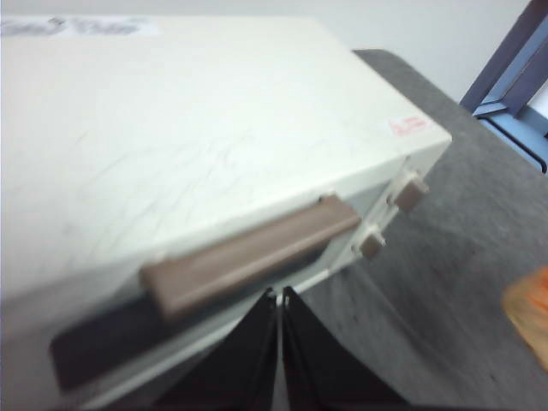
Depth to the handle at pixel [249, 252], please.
Around 0.206m.
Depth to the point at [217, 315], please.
Around 0.316m.
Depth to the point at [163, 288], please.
Around 0.178m.
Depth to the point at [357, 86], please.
Around 0.346m.
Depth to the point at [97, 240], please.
Around 0.169m.
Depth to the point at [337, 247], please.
Around 0.389m.
